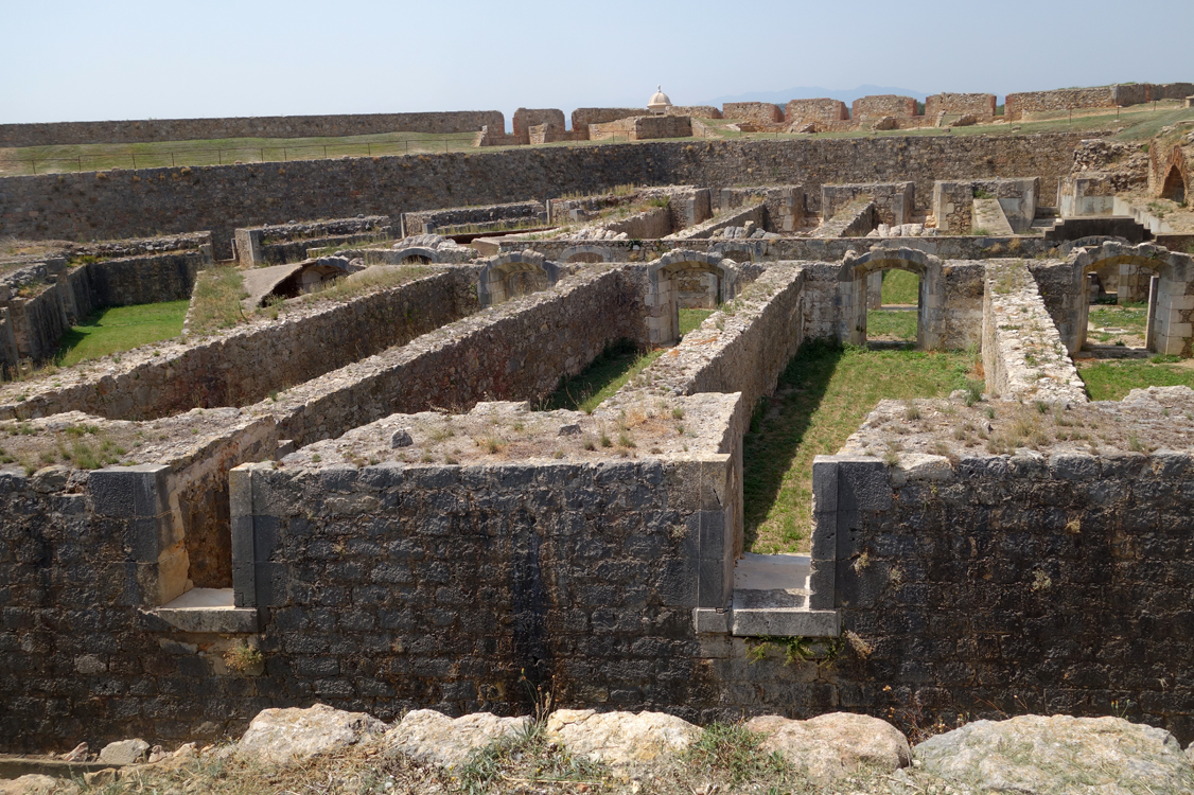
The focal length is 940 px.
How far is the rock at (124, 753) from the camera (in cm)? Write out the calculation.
Edges: (99, 753), (150, 747)
Physical span ≈ 34.6 cm
Span in pixels = √((150 - 99)² + (753 - 747)²) = 51 px
Depth = focal length · physical span / span in pixels = 940 · 34.6 / 51 = 637.7 cm
